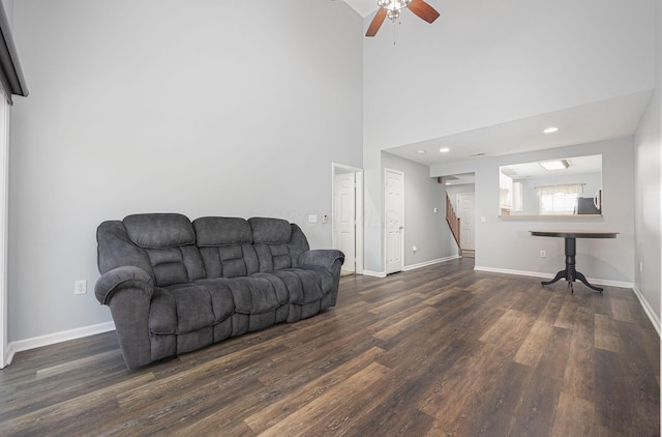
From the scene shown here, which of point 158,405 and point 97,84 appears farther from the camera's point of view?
point 97,84

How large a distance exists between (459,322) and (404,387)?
1.38 metres

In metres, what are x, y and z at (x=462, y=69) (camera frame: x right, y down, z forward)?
(1.89, -2.12, 4.09)

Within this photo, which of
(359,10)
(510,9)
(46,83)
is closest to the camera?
(46,83)

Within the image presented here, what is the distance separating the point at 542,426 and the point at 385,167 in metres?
4.35

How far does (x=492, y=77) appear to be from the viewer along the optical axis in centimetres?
381

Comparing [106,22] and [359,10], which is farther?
[359,10]

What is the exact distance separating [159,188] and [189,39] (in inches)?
68.7

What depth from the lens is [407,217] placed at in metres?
5.89

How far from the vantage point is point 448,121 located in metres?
4.21

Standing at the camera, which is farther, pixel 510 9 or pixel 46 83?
pixel 510 9

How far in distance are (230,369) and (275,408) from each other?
1.89 feet

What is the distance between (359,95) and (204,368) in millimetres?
5000

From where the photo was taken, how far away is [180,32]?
3186mm

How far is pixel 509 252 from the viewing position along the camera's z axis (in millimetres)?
5402

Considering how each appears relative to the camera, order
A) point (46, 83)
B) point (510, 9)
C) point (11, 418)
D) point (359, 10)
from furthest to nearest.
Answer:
point (359, 10)
point (510, 9)
point (46, 83)
point (11, 418)

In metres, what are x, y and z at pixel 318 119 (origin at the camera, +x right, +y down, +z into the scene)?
(-0.21, -1.60, 4.62)

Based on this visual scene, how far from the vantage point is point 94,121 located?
2.65 metres

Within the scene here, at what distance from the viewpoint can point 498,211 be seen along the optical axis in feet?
18.2

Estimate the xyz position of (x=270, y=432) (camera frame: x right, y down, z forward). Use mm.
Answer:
(-289, 1019, 1365)

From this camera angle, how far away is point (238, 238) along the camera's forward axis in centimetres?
319

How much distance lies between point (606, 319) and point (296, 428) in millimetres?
3371

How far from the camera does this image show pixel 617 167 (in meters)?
4.36
